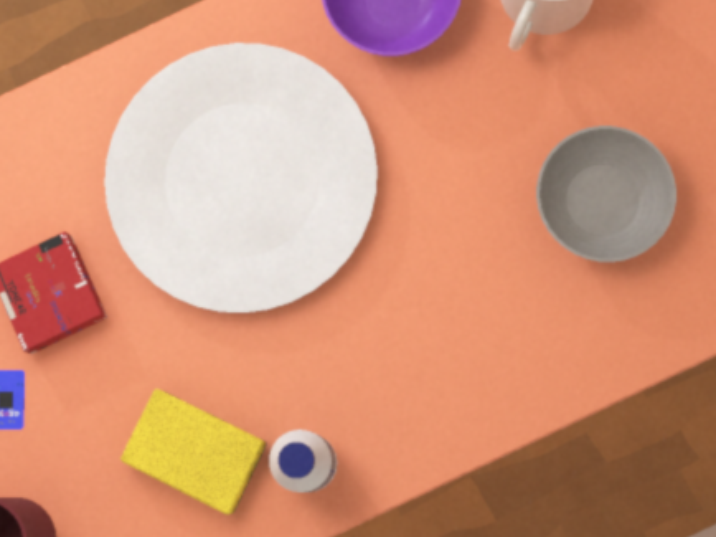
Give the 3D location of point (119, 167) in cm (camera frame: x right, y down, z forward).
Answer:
(-22.1, -9.3, 150.3)

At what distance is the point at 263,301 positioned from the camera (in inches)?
58.15

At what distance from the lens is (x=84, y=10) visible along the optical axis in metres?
2.328

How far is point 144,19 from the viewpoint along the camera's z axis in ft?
7.616

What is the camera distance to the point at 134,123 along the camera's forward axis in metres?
1.508

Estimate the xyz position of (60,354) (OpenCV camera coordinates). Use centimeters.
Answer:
(-27.4, 7.9, 150.0)

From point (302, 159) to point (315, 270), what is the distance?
107 millimetres

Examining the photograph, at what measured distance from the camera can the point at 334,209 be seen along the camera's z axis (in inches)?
58.81

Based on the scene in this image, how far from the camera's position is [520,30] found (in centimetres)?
142.8

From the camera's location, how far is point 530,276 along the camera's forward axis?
1486 millimetres

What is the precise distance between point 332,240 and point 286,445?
218mm

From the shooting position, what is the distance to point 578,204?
4.883ft

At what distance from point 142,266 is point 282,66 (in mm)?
226
